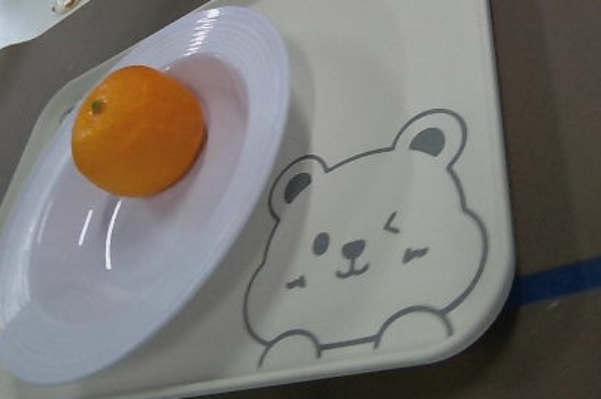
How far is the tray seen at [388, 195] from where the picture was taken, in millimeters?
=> ~290 millimeters
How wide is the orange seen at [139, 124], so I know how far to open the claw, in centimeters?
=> ~6.8 centimeters
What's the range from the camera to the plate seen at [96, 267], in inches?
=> ~15.8 inches
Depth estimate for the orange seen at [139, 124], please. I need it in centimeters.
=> ~36.5 centimeters
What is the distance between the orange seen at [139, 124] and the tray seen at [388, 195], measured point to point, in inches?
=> ~5.8 inches
